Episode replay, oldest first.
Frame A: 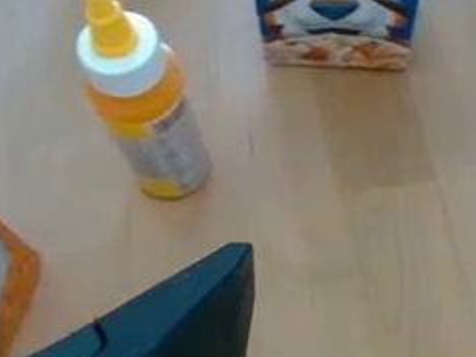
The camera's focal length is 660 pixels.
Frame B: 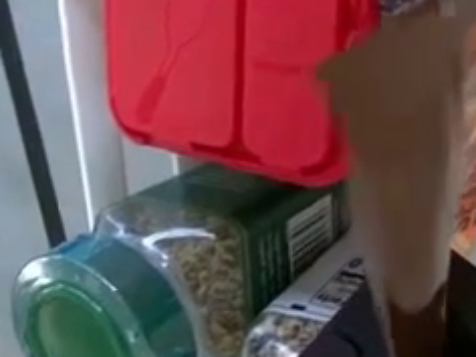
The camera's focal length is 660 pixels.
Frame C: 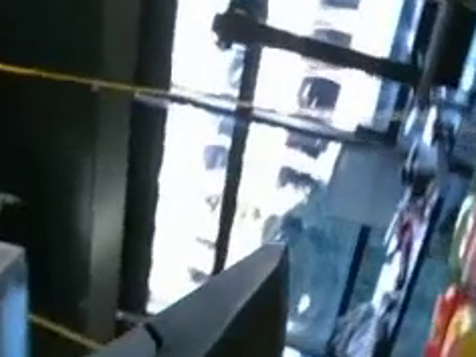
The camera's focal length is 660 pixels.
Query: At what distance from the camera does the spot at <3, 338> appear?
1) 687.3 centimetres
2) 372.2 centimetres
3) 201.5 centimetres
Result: 2)
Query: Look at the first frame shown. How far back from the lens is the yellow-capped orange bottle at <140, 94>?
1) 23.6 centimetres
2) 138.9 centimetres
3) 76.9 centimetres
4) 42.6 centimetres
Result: 1)
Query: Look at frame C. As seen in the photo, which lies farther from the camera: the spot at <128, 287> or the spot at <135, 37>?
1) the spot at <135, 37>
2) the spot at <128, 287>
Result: 2)
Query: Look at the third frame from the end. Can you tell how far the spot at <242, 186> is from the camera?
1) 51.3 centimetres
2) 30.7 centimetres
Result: 2)
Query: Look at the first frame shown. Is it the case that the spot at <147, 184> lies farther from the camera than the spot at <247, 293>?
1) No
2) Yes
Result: 2)
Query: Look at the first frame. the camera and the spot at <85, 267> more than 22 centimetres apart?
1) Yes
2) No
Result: 1)
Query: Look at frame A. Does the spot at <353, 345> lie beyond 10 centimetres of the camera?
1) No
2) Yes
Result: 2)
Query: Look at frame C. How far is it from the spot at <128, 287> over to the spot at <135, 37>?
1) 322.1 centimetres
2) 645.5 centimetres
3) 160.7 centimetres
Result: 3)
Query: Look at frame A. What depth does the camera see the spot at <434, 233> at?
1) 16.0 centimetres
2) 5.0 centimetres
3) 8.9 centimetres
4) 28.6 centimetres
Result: 4)
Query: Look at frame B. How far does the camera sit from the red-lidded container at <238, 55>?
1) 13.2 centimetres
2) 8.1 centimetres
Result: 1)
